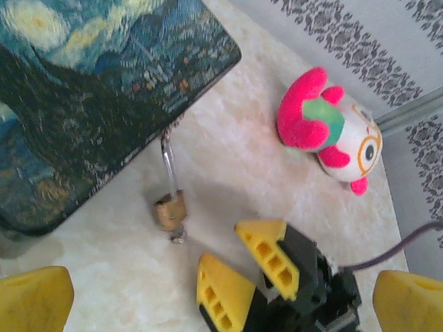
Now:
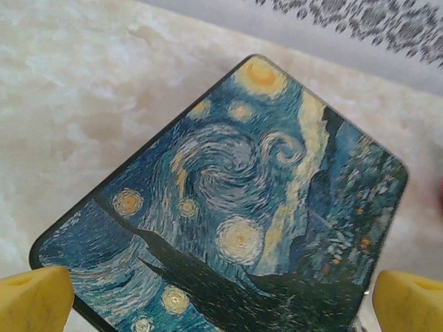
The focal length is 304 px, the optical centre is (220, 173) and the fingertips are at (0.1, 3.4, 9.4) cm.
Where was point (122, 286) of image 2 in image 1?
out of view
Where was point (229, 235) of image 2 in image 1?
[23, 14]
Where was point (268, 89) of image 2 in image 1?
out of view
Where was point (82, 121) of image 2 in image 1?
out of view
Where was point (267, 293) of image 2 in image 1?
[59, 80]
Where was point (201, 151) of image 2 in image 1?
out of view
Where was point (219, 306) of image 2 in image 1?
out of view
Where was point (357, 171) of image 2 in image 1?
[192, 32]
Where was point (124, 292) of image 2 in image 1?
out of view
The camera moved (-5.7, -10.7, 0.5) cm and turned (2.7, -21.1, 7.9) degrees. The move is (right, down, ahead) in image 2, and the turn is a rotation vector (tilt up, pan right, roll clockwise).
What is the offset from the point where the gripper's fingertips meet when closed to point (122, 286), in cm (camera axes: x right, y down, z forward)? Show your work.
Same point in image 1: out of view, so can't triangulate
Depth by eye ≈ 16.4 cm
Right of the camera = (x - centre x) · depth / focal length = (122 - 220) · 16.4 / 304 = -5.3 cm
Down from the camera = (y - centre y) · depth / focal length = (286 - 173) · 16.4 / 304 = 6.1 cm
Offset = (right, down, depth) - fingertips = (-5.3, 6.1, 16.4) - (0.1, 3.4, 9.4) = (-5.4, 2.7, 7.0) cm
Is that point where the fingertips would close? no
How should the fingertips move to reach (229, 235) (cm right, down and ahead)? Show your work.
Same point in image 1: (23, 14)
Lens distortion: small
With the camera's turn undone = (23, 14) rotated by (-2.7, 21.1, -7.9) degrees = (143, 71)
Shift in y = 71 - 235 = -164 px
Pixels from centre = 71 - 173 = -102 px
Depth = (focal length · move down - pixels from centre · move ahead) / shift = (304 · (-10.7) - (-102) · 0.5) / (-164) = (-3252.8 - (-51)) / (-164) = -3201.8 / (-164) = 19.5 cm
Right of the camera = (x - centre x) · depth / focal length = (229 - 220) · 19.5 / 304 = 0.6 cm
Down from the camera = (y - centre y) · depth / focal length = (235 - 173) · 19.5 / 304 = 4.0 cm
Offset = (right, down, depth) - fingertips = (0.6, 4.0, 19.5) - (0.1, 3.4, 9.4) = (0.5, 0.6, 10.1) cm
Is that point where the fingertips would close? no
